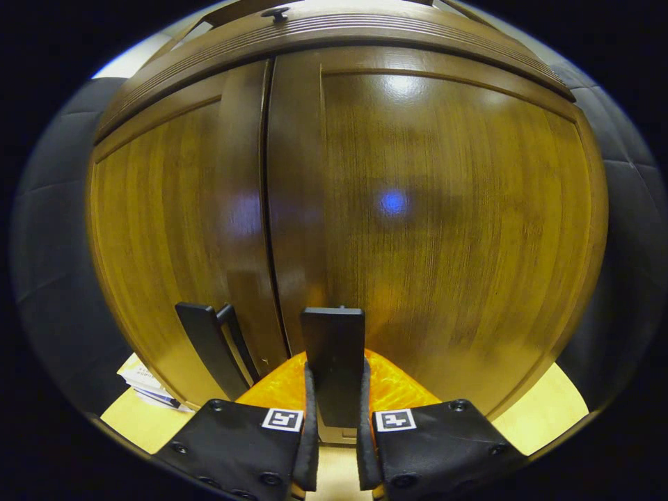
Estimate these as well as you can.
Say which is nearer to the lens: the point at (507, 204) or the point at (413, 393).
=> The point at (413, 393)
Is the point at (197, 297) less than 0.3m from the camera?
=> Yes
I'd like the distance from the camera to the point at (314, 333). [meters]
=> 0.106m
Distance of the point at (346, 185) from the lens in meters?
=> 0.124m
